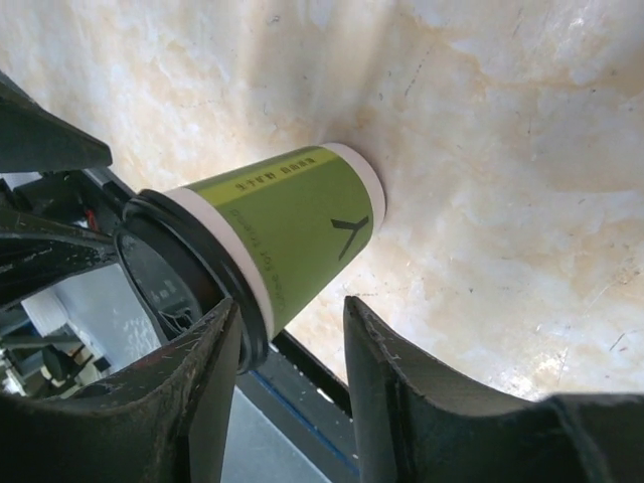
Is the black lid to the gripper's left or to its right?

left

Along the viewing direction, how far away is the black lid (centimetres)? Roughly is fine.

about 16 cm

